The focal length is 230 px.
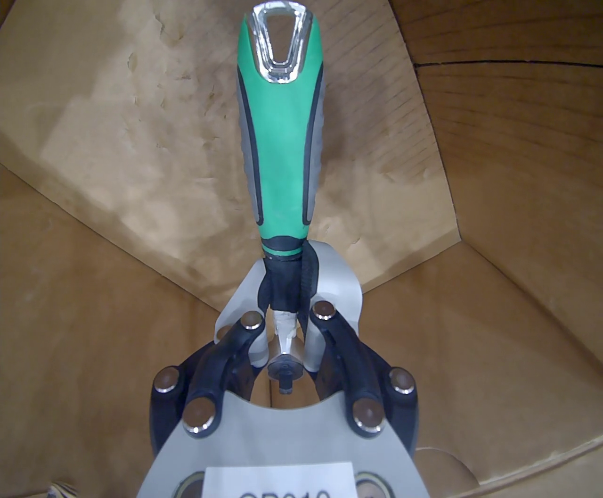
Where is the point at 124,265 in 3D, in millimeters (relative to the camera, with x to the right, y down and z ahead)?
(-119, 11, 156)

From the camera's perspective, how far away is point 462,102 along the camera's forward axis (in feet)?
0.324

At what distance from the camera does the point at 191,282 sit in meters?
0.187

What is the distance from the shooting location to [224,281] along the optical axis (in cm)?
19.2

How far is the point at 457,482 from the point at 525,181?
15.8 centimetres

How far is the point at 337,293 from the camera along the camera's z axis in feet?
0.314

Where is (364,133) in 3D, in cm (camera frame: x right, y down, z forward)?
(4.1, -6.9, 13.1)

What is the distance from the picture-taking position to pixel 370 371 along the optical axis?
6.8 cm

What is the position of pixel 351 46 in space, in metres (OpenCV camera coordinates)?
(0.028, -0.100, 0.104)

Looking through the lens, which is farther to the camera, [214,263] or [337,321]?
[214,263]

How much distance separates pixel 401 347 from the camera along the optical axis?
0.170m

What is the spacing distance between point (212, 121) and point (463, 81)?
0.121 metres

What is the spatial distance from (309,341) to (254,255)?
4.04 inches

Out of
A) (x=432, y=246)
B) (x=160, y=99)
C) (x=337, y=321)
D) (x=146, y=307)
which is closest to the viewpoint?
(x=337, y=321)

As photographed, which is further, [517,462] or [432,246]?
[432,246]

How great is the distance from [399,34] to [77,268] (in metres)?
0.217

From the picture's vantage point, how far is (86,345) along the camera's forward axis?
115mm

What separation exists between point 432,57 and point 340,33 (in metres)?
0.045

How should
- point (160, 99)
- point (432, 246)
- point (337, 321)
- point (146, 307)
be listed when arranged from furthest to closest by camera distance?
1. point (432, 246)
2. point (146, 307)
3. point (160, 99)
4. point (337, 321)

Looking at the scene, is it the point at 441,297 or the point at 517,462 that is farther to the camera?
the point at 441,297

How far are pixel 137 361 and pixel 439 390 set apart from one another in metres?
0.189

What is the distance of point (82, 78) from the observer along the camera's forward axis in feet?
0.326

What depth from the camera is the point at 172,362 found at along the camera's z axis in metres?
0.154
